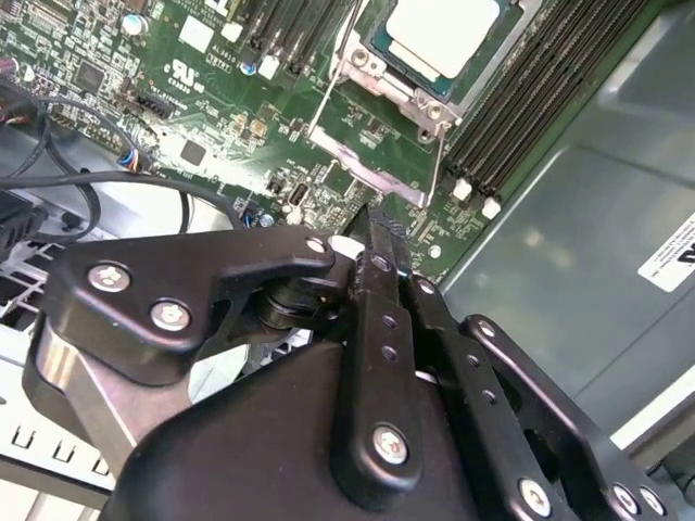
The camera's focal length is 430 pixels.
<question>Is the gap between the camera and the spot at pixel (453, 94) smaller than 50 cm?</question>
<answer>Yep.</answer>
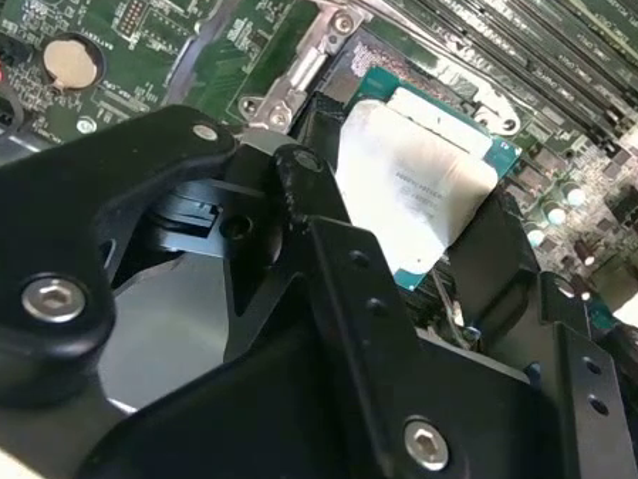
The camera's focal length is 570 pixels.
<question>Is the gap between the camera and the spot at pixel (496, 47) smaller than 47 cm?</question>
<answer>Yep.</answer>
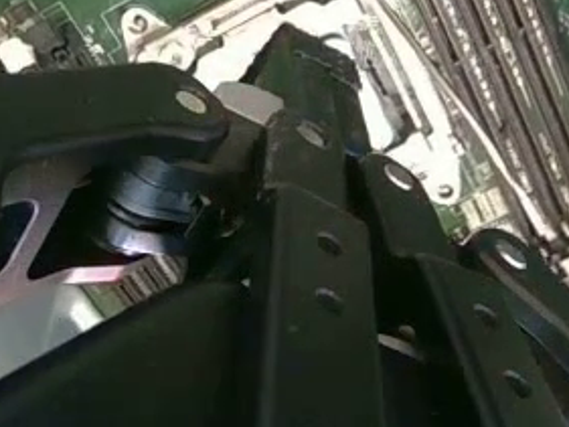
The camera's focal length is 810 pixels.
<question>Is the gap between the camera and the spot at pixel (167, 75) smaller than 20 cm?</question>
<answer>Yep.</answer>
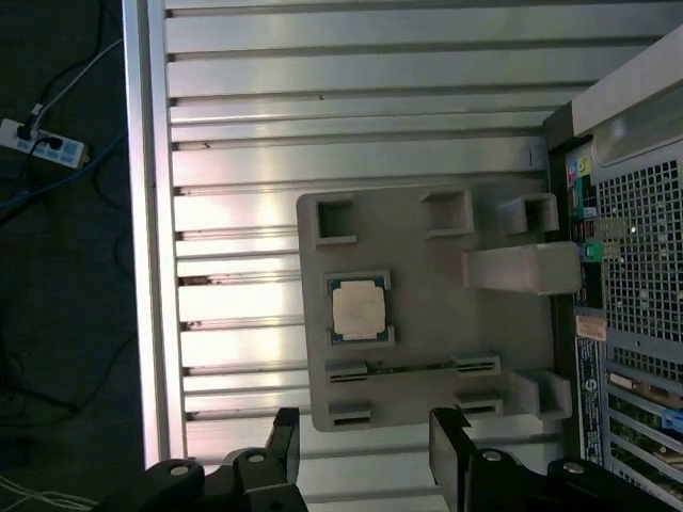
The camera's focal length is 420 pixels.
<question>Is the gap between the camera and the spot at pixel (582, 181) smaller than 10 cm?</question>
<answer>Nope.</answer>
